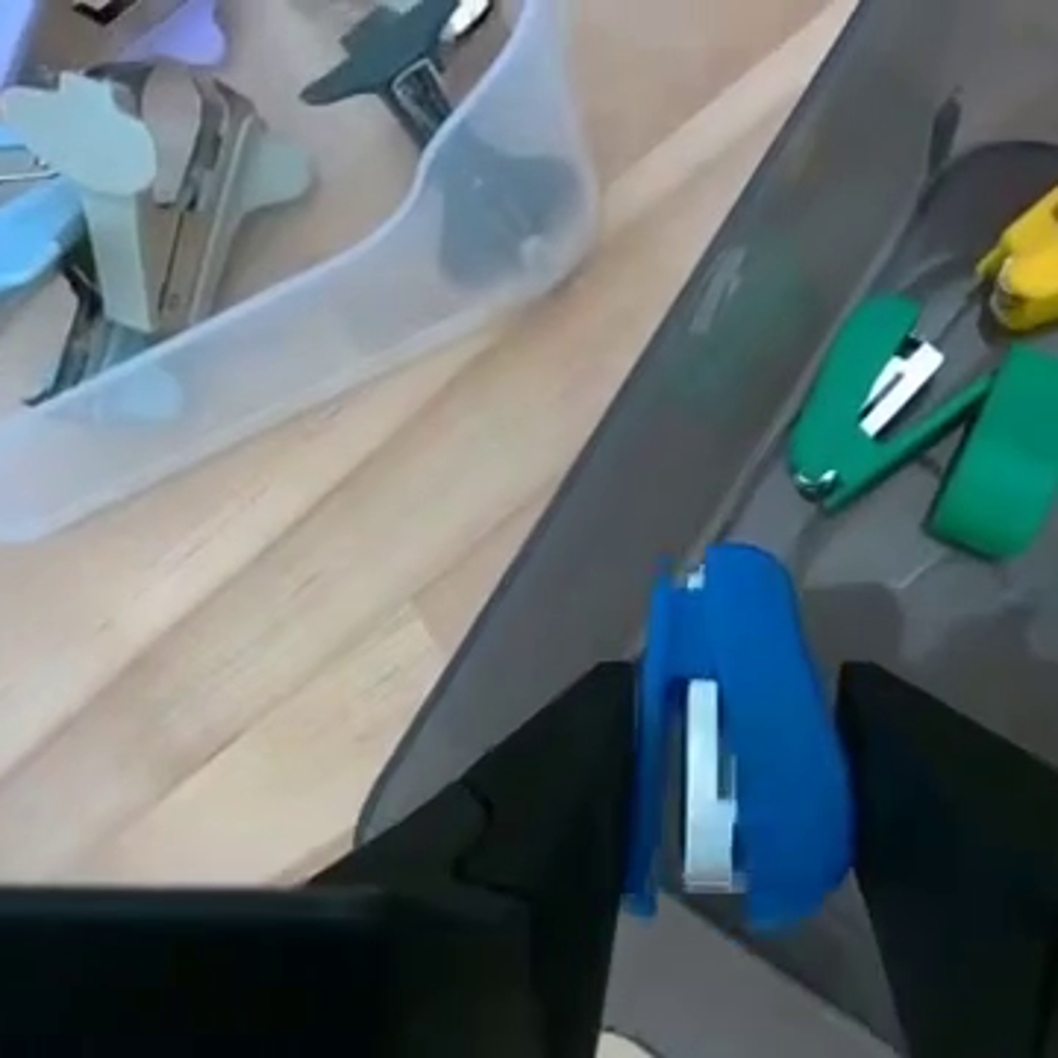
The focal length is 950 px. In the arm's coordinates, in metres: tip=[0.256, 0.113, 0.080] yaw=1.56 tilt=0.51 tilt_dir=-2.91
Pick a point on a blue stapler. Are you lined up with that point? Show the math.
Blue stapler: at (730, 733)
Where the gripper would land: (731, 705)
Offset right in the picture ≈ 0.000 m
Offset up in the picture ≈ -0.002 m
Picture right, in the arm's axes = (cos(yaw), sin(yaw)) = (cos(1.56), sin(1.56)) = (0.011, 1.000)
Picture up, in the arm's axes = (-sin(yaw), cos(yaw)) = (-1.000, 0.011)
Move = offset right × picture right + offset up × picture up = 0.000 × (0.011, 1.000) + (-0.002) × (-1.000, 0.011) = (0.002, 0.000) m
Target = tip + move = (0.256, 0.113) + (0.002, 0.000) = (0.258, 0.113) m
Length of the move = √(0.002² + 0.000²) = 0.002 m
Lined up (within 0.02 m)? 0.002 < 0.02, so yes
